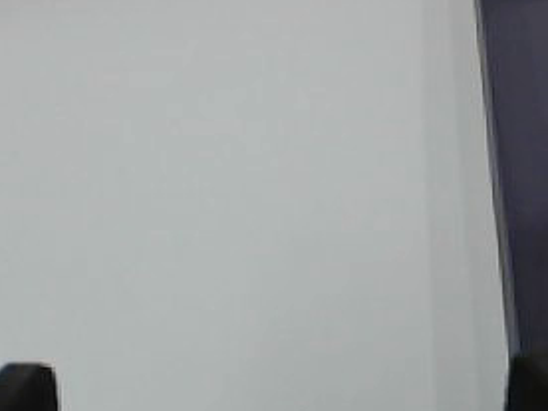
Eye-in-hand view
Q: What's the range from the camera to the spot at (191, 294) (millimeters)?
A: Depth: 450mm.
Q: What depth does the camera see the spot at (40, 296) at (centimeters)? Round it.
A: I'd say 46cm.
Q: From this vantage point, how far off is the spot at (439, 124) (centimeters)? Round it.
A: I'd say 51cm.
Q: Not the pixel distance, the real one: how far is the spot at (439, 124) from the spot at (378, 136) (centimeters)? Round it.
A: Estimated: 3cm.
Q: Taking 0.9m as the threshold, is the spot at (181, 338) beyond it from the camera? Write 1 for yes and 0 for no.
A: 0
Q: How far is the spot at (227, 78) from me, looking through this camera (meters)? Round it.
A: Estimated at 0.55m.
